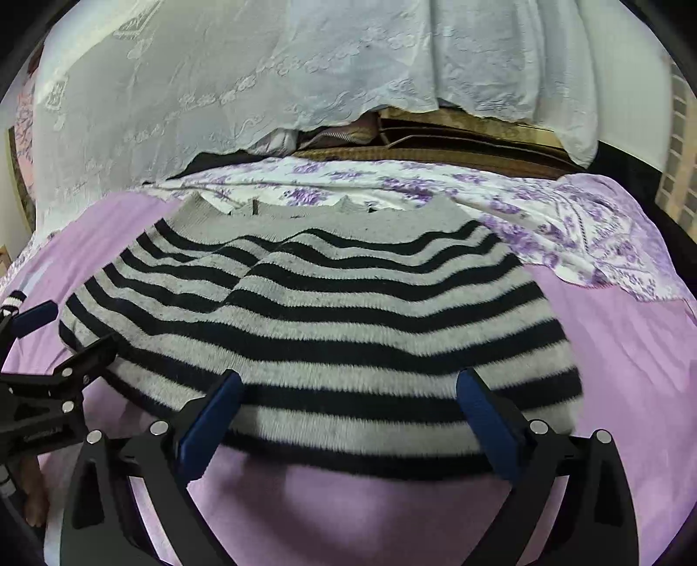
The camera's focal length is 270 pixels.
Has the spot at (x=297, y=170) got more than 200 mm of space between it and the camera? Write 1 for yes and 0 for no.
1
Find the depth of the spot at (x=463, y=383). Tell me briefly.
About 103 mm.
Work out how far the spot at (x=272, y=439) is from the camera's viewpoint. Tell me briefly.
100 mm from the camera.
How much distance lies between the spot at (x=345, y=237) and the spot at (x=297, y=170), point to point? Tell me briefly.
Roughly 207 mm in a straight line.
